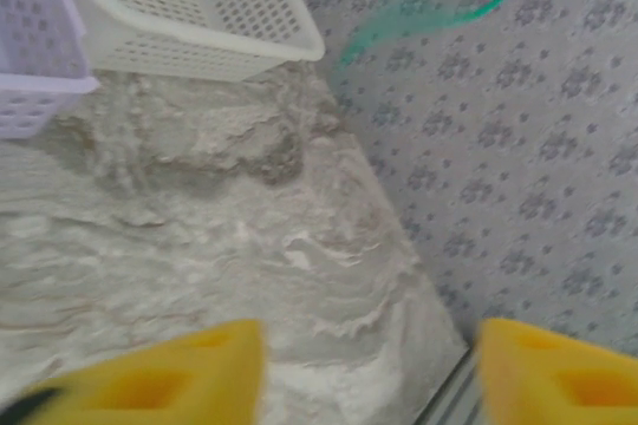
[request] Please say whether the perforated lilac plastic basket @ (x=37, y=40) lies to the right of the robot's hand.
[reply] nope
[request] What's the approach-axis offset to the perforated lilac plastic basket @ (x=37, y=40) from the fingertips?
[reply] 251 mm or so.
